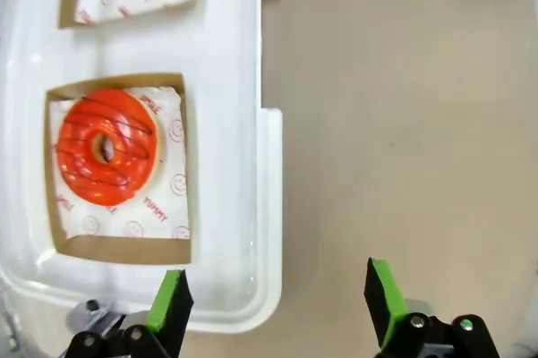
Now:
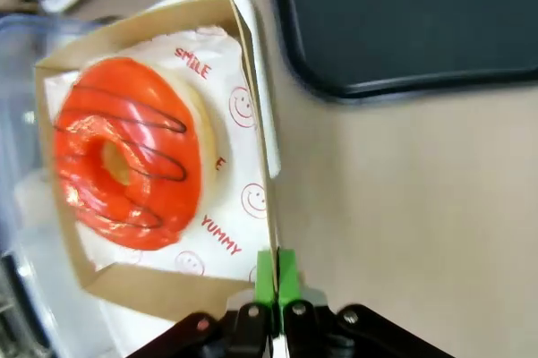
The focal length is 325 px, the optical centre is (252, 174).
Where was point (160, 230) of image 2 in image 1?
moved
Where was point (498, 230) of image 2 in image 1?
[484, 96]
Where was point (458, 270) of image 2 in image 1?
[452, 132]
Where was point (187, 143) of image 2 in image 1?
moved
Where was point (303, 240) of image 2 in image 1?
[287, 73]
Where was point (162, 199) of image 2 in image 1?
moved
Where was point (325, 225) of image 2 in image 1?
[315, 57]
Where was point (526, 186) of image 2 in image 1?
[504, 62]
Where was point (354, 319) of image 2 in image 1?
on the gripper
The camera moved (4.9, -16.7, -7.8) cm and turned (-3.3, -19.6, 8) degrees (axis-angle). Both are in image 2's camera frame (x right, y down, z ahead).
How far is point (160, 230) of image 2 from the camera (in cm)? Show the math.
In image 1: it moved, so can't triangulate
Estimated depth ≈ 13.8 cm
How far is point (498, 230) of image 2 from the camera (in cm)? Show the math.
In image 1: (484, 96)
Lens distortion: too large to triangulate
Estimated depth ≈ 22.8 cm
